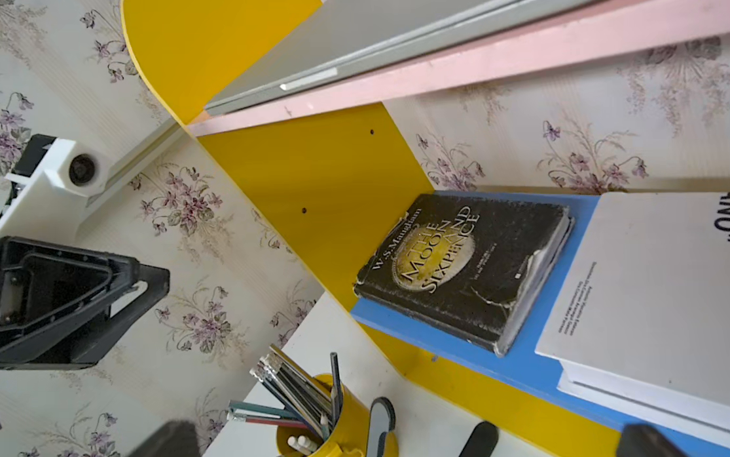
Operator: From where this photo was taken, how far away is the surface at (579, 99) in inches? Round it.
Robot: 17 inches
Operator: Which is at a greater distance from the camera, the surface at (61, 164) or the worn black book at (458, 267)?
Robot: The worn black book at (458, 267)
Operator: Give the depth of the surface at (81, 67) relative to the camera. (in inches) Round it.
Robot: 26 inches
